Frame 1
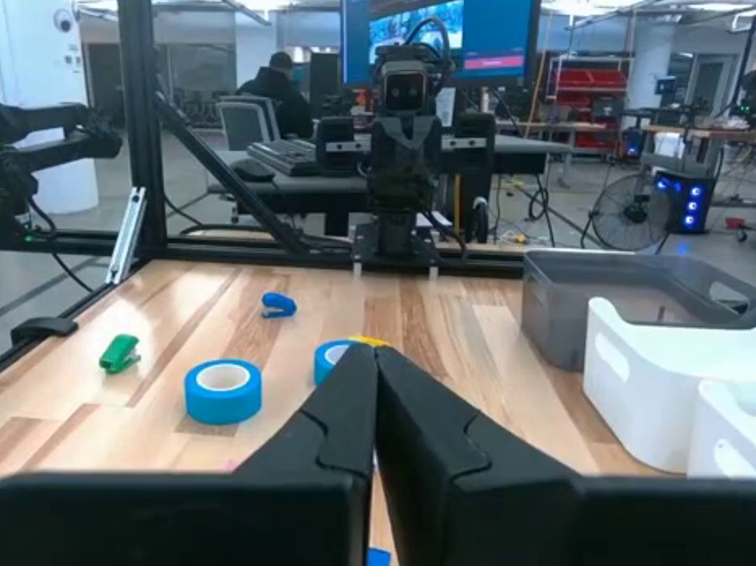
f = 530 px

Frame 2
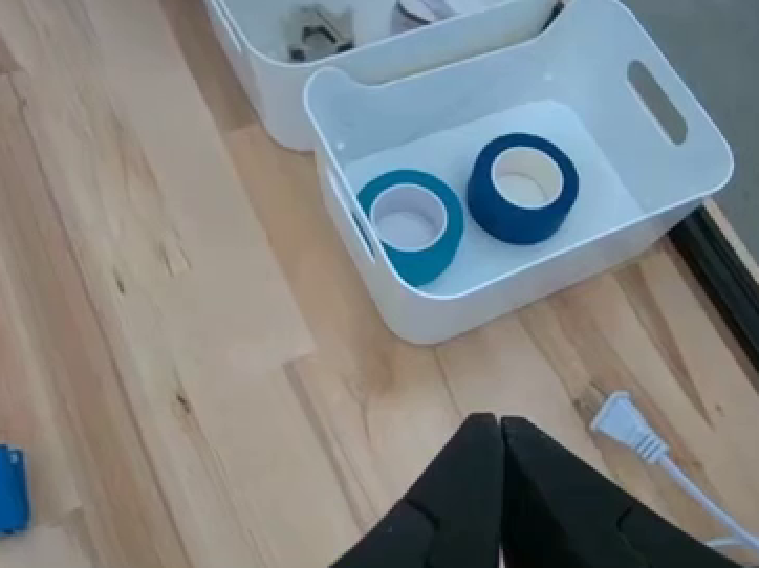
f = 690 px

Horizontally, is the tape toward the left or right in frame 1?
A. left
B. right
A. left
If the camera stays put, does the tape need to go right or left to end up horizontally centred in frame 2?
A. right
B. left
B. left
